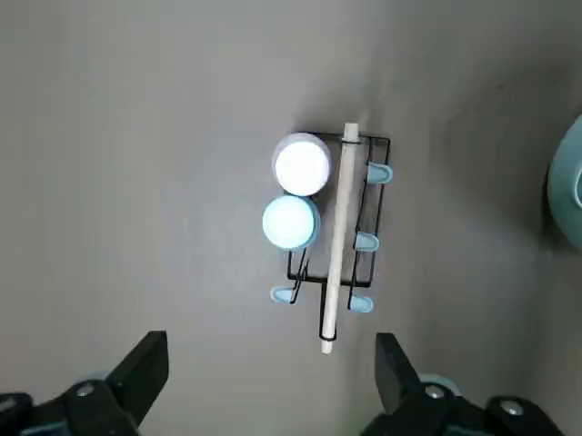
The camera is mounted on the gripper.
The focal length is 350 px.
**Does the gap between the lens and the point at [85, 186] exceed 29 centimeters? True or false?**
True.

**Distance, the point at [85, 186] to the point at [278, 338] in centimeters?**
39.9 centimeters.

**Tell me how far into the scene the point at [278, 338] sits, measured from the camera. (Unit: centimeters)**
59.5 centimeters.

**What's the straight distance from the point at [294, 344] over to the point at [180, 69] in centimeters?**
46.7 centimeters.

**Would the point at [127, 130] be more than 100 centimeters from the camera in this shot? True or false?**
False.

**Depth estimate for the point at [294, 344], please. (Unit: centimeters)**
59.5 centimeters.

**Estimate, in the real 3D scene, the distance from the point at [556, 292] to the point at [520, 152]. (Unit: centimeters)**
22.6 centimeters.

